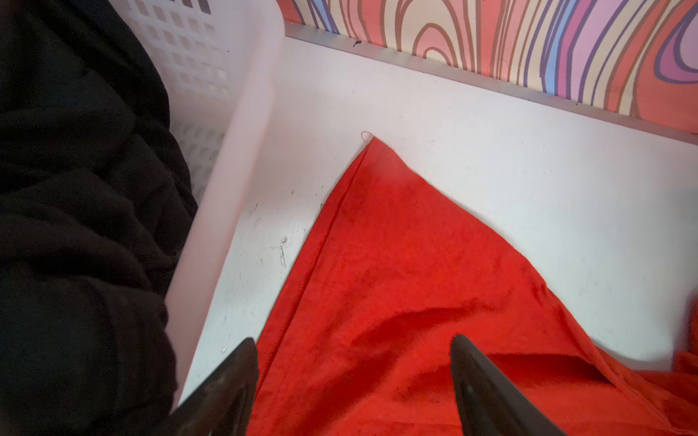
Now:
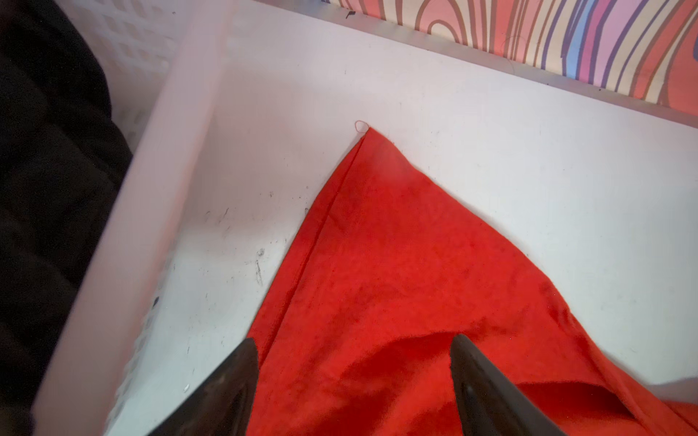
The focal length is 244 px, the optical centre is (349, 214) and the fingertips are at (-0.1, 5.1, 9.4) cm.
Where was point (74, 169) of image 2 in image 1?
[152, 167]
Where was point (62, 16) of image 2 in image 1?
[144, 55]
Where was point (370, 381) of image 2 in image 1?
[376, 347]
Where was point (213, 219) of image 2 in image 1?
[245, 212]
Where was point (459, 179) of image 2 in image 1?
[450, 180]
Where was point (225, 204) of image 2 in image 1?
[255, 199]
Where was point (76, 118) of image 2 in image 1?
[147, 130]
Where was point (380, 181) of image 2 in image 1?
[382, 181]
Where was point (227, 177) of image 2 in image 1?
[256, 178]
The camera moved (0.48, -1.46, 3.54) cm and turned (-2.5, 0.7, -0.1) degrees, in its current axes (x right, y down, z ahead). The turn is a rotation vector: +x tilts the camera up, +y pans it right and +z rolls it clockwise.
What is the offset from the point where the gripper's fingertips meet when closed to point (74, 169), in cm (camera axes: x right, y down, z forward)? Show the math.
Same point in image 1: (152, 167)
Lens distortion: small
With the camera's turn undone = (152, 167) rotated by (2.5, -0.7, 0.1) degrees = (145, 155)
Shift in x = 145 − 74 = 71 px
Pixels from centre = 145 − 349 = -204 px
Depth = (focal length × move right − pixels from centre × move ahead) ÷ shift = (244 × 0.48 − (-204) × 3.54) ÷ 71 = (117.12 − (-722.16)) ÷ 71 = 839.28 ÷ 71 = 11.8 cm
Right of the camera ≈ -13.3 cm
Down from the camera ≈ -2.0 cm
Offset = (right, down, depth) − fingertips = (-13.3, -2.0, 11.8) − (-0.1, 5.1, 9.4) = (-13.2, -7.1, 2.4) cm
Between the fingers? no
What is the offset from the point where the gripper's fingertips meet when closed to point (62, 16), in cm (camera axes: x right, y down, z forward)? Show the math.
Same point in image 1: (144, 55)
Lens distortion: small
With the camera's turn undone = (144, 55) rotated by (2.5, -0.7, 0.1) degrees = (133, 37)
Shift in x = 133 − 62 = 71 px
Pixels from centre = 133 − 349 = -216 px
Depth = (focal length × move right − pixels from centre × move ahead) ÷ shift = (244 × 0.48 − (-216) × 3.54) ÷ 71 = (117.12 − (-764.64)) ÷ 71 = 881.76 ÷ 71 = 12.4 cm
Right of the camera ≈ -14.6 cm
Down from the camera ≈ -9.4 cm
Offset = (right, down, depth) − fingertips = (-14.6, -9.4, 12.4) − (-0.1, 5.1, 9.4) = (-14.5, -14.5, 3.0) cm
Between the fingers? no
